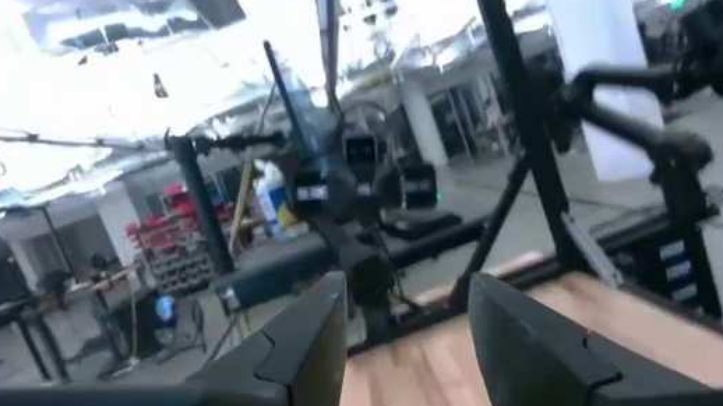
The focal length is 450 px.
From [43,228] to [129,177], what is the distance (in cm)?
90.8

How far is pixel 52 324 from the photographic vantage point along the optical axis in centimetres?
411.0

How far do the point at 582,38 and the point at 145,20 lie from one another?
3819 millimetres

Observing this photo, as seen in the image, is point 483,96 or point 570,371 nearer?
point 570,371

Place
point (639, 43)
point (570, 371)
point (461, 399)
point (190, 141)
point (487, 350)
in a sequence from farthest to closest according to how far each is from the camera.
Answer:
point (639, 43) > point (190, 141) > point (461, 399) > point (487, 350) > point (570, 371)

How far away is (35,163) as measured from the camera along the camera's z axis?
4.468 meters

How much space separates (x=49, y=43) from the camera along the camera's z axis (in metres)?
4.105

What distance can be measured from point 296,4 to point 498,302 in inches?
193.16

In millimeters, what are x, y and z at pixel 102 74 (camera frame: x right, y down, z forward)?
(-2518, -1247, 4435)

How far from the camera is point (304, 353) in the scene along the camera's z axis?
66 millimetres

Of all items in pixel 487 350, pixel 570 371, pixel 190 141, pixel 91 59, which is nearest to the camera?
pixel 570 371

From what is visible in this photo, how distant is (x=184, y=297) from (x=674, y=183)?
406.5cm

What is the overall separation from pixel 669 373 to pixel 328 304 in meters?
0.055

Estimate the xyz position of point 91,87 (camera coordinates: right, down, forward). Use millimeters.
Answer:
(-2634, -1128, 4444)

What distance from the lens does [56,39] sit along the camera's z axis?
4.095 meters

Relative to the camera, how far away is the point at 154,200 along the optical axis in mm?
4640

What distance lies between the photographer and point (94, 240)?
4479 millimetres

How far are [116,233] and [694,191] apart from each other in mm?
4873

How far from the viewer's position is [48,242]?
172.77 inches

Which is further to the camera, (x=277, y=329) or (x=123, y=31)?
(x=123, y=31)

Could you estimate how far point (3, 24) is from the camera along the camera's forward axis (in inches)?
148.64

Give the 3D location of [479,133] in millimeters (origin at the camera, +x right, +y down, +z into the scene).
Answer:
(1329, -781, 5086)

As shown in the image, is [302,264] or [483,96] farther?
[483,96]
